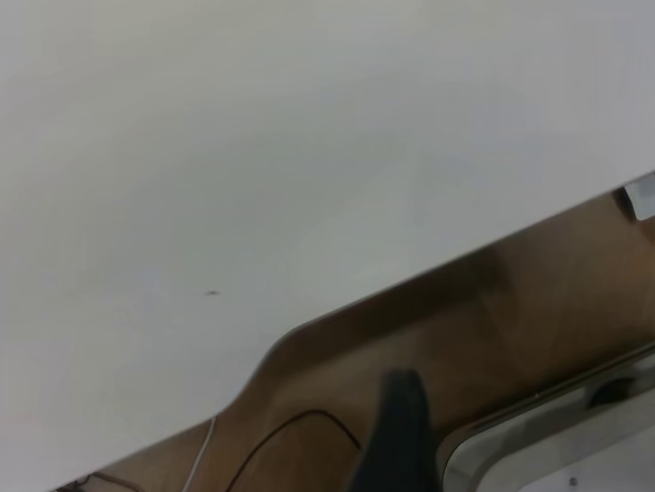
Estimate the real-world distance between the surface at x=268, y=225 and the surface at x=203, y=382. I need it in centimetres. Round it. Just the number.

9

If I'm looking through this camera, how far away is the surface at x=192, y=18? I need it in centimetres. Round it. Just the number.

41

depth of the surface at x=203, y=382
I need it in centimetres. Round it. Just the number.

35

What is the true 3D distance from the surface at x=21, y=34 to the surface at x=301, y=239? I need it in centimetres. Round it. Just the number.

21

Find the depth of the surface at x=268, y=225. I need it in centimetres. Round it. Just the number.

37

